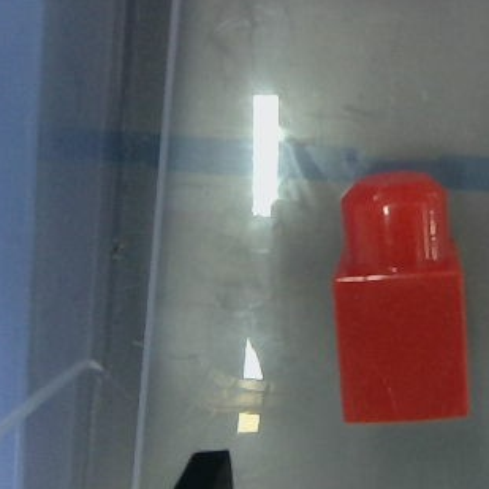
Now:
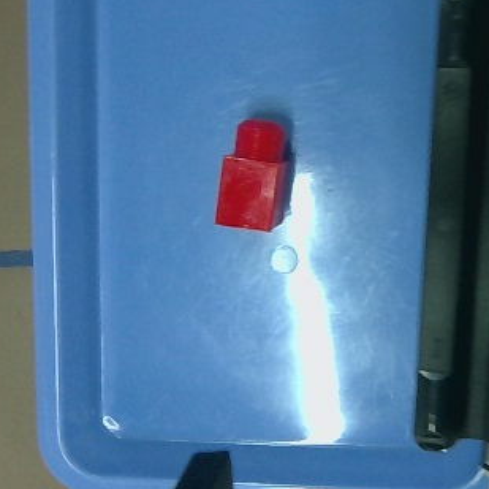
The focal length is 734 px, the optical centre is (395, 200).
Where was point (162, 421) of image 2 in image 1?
out of view
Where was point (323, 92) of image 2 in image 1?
out of view
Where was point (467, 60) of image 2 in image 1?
out of view
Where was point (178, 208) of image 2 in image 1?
out of view
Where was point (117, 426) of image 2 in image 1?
out of view
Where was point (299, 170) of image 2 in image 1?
out of view
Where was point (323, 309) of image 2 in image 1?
out of view
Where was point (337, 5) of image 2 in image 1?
out of view
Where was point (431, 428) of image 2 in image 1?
out of view
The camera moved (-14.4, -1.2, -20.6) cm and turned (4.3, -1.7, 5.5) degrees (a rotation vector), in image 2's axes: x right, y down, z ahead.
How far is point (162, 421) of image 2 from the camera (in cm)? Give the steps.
In image 1: out of view, so can't triangulate
Depth by eye: about 42.8 cm
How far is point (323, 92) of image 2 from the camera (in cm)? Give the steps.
In image 1: out of view, so can't triangulate
Depth by eye: about 40.3 cm
